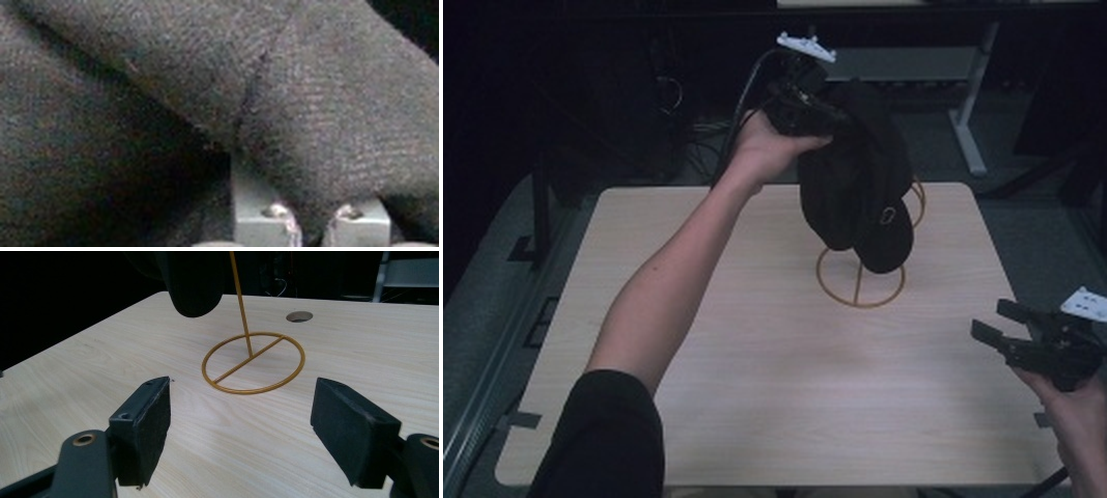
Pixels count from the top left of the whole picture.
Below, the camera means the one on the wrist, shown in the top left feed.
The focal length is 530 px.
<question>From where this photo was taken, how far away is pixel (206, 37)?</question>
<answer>0.085m</answer>
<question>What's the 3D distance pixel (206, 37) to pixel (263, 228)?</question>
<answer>0.031m</answer>
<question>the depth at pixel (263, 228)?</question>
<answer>0.081m</answer>
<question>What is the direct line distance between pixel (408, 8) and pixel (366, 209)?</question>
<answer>1.351m</answer>
